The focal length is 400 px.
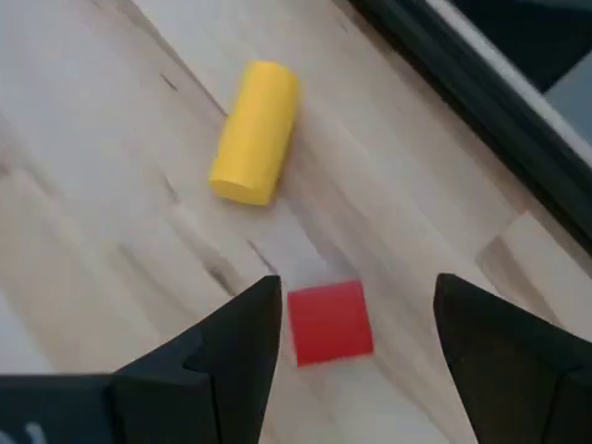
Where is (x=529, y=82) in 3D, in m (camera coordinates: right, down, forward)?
(0.121, -0.073, 0.197)

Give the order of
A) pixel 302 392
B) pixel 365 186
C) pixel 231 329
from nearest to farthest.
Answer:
1. pixel 231 329
2. pixel 302 392
3. pixel 365 186

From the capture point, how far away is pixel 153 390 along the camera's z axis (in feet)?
0.140

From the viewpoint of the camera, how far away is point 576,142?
0.178 meters

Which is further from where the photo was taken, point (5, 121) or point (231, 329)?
point (5, 121)

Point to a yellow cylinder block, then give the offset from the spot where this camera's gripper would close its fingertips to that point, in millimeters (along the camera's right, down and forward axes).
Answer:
(255, 131), offset (-34, -57, 58)

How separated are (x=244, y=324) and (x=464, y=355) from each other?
48 mm

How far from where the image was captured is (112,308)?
0.177m

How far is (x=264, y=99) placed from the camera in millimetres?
169

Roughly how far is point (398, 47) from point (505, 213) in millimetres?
101

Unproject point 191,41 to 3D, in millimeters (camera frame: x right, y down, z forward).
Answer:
(-53, -92, 207)

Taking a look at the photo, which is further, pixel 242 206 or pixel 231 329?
pixel 242 206

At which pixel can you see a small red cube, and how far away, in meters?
(329, 323), 0.151 meters

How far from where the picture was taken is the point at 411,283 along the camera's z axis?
178 millimetres

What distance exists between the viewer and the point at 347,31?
208mm

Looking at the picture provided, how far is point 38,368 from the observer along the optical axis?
172 millimetres

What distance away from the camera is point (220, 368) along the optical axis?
0.061 metres

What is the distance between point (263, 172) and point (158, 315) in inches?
3.04

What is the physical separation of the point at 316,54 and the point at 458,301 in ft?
0.523
